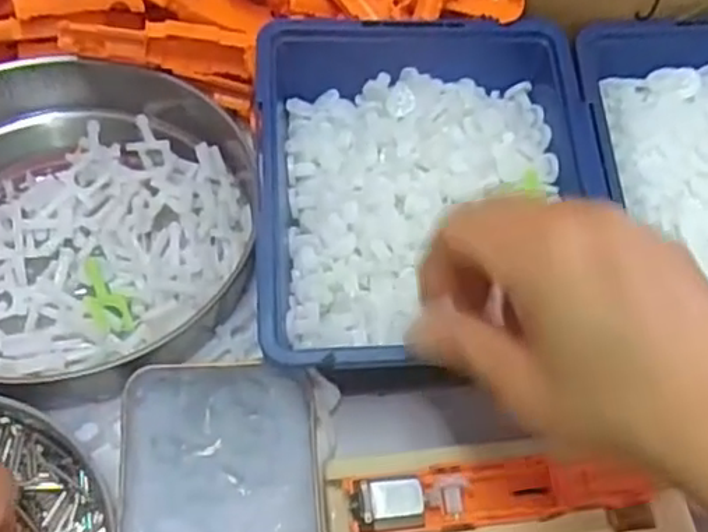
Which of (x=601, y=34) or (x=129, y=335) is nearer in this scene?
(x=129, y=335)

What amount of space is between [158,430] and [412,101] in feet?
0.613

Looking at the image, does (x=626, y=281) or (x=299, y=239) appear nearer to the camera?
(x=626, y=281)

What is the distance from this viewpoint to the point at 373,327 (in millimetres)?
333

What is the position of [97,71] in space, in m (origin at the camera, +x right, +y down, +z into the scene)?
(-0.138, -0.104, 0.430)

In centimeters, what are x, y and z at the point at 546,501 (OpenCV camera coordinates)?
(7.4, 9.1, 31.0)

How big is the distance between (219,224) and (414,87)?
0.372ft

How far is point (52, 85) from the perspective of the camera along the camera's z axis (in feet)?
1.388

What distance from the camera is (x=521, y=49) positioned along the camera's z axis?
0.388 meters

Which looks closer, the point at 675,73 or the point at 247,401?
the point at 247,401

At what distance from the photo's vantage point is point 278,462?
31.3cm

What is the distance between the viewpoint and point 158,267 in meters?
0.365

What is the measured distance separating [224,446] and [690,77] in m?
0.280

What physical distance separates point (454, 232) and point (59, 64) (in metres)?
0.265

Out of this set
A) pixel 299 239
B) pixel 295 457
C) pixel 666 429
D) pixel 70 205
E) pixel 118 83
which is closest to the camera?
pixel 666 429

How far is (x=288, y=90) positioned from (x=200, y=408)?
16.1 centimetres

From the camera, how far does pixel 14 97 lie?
1.367 ft

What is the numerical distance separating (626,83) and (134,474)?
0.289 m

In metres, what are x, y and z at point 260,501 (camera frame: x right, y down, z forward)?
(-0.035, 0.088, 0.299)

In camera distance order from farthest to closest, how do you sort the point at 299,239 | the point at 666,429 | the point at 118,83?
the point at 118,83
the point at 299,239
the point at 666,429

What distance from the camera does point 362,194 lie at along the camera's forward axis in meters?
0.355

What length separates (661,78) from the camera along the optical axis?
0.391 m

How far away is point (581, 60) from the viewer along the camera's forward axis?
0.379 metres
